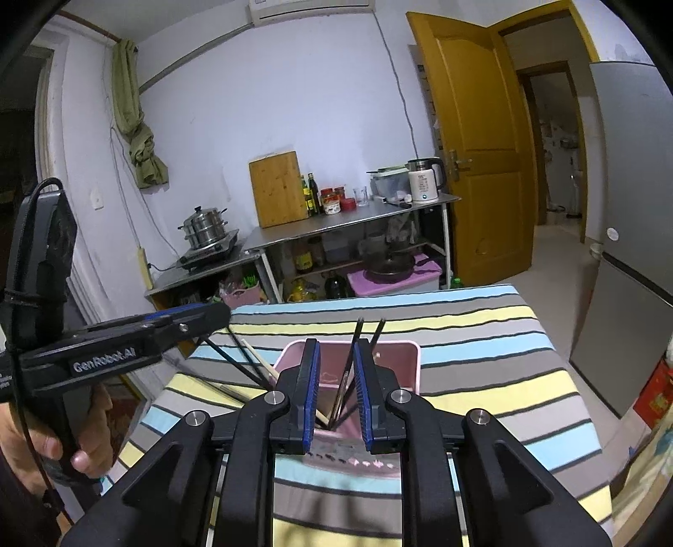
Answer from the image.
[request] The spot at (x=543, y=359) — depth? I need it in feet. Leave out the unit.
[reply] 1.0
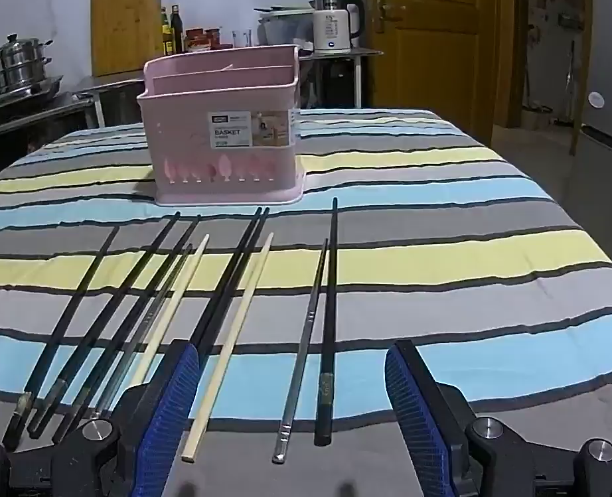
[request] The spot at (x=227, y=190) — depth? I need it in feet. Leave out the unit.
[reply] 1.2
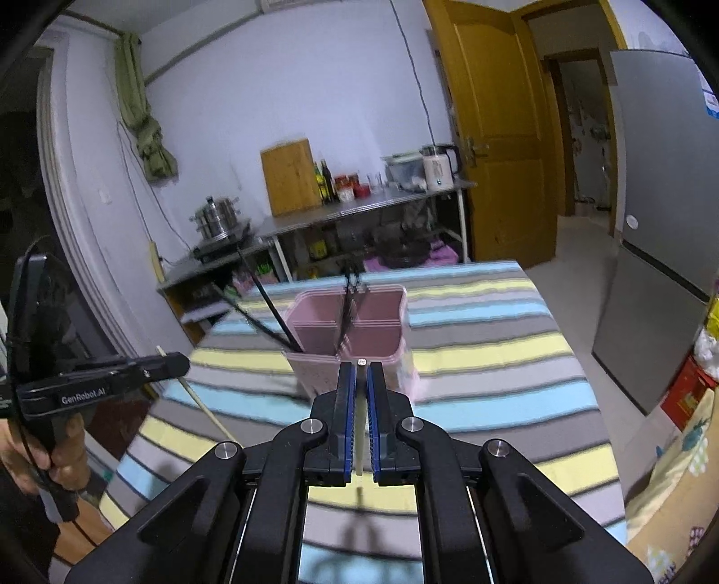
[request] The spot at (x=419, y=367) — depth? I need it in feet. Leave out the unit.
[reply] 1.3
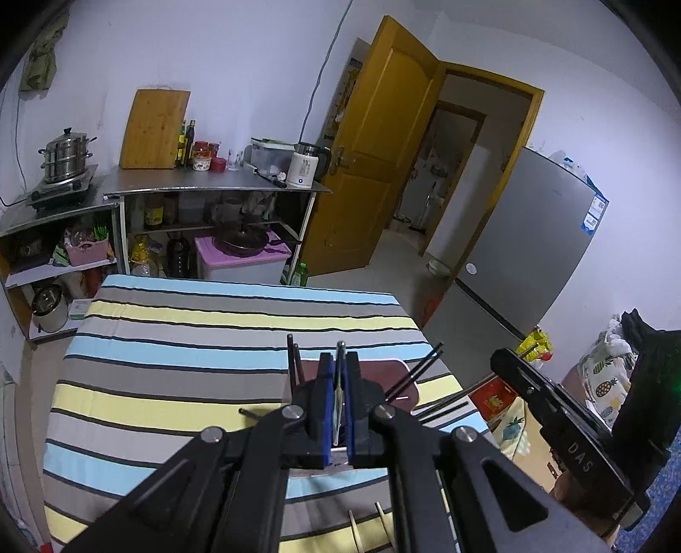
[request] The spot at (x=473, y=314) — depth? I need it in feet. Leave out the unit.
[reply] 3.8
